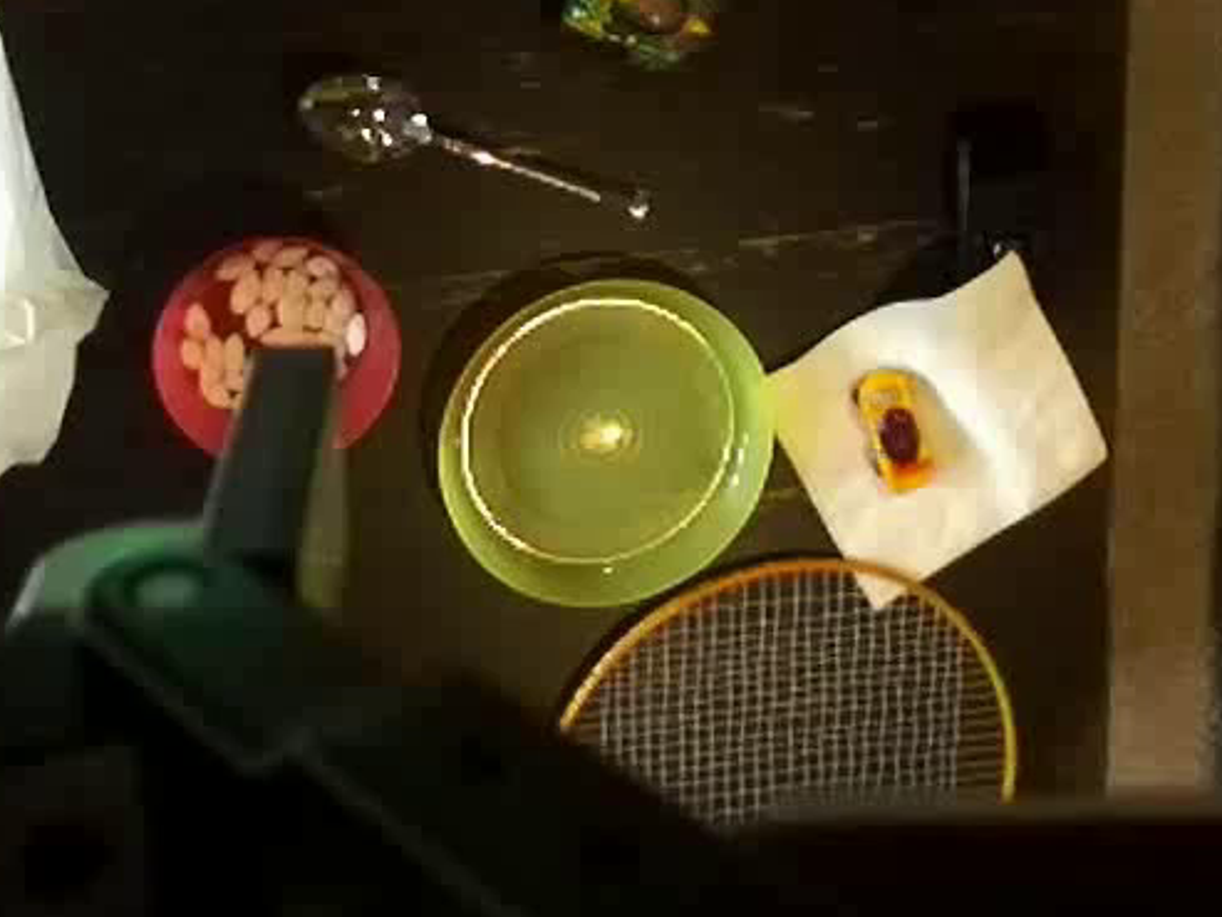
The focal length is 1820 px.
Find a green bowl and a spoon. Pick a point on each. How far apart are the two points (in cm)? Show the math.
Green bowl: at (608, 434), depth ≈ 98.1 cm
Spoon: at (365, 112), depth ≈ 91.2 cm
Offset in the image plane ≈ 21.2 cm
Depth offset = 98.1 - 91.2 = 6.9 cm
Straight-line distance = √(offset in the image plane² + depth offset²) = √(21.2² + 6.9²) = 22.3 cm
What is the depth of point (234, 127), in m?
0.907
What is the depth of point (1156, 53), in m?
1.413
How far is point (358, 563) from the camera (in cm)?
97.6
